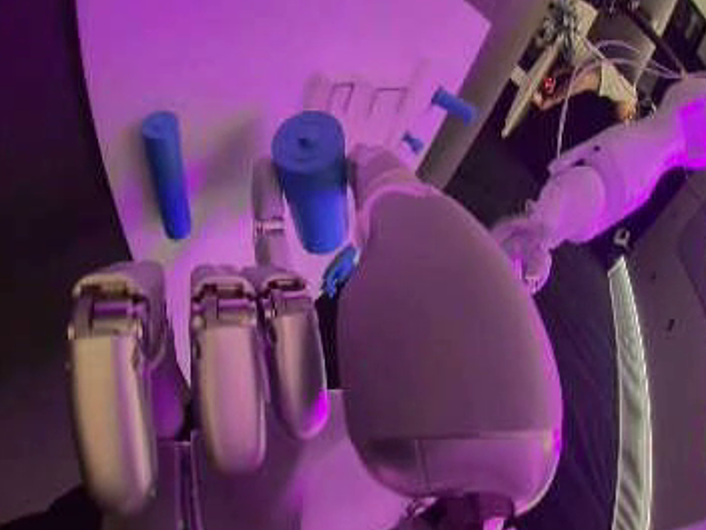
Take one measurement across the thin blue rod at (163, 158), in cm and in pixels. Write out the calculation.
True size ≈ 4.7 cm
Endpoints: (157, 111), (174, 240)
Size in the image = sqrt((174 - 157)^2 + (240 - 111)^2) = 130 px
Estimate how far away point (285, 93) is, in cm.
12.9
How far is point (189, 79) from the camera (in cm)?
8.8
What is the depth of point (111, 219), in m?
0.097
